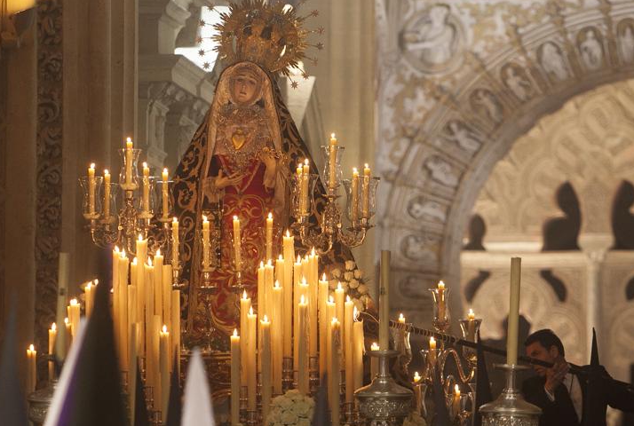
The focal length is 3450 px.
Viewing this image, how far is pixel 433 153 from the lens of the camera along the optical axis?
4181 centimetres

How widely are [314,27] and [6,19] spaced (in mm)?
17566

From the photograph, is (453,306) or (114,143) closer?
(114,143)

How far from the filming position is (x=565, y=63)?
41702 mm

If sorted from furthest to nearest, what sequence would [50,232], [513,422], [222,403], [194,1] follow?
[194,1] → [50,232] → [222,403] → [513,422]

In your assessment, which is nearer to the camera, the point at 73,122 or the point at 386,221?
the point at 73,122

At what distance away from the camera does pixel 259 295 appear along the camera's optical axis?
49.2ft

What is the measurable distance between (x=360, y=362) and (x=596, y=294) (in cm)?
2959

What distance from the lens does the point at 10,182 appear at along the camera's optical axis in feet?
66.1

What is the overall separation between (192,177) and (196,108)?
11162 mm

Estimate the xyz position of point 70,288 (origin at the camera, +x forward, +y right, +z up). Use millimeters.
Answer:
(20013, -1429, -440)

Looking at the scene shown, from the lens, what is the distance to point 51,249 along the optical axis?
20.6 metres

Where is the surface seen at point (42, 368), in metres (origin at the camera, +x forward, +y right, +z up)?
(16.23, -1.29, -0.73)

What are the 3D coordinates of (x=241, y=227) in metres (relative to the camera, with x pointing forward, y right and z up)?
(16.71, -0.37, -0.07)

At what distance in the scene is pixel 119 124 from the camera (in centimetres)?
2206

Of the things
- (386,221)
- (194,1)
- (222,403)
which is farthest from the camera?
(386,221)

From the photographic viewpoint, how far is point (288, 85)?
33024 mm

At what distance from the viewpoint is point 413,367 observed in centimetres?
2107

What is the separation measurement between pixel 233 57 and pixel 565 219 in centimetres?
2789

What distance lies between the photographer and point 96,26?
2168cm

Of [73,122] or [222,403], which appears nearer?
[222,403]

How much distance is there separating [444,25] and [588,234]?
405 cm

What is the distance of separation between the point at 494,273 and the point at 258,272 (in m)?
29.4
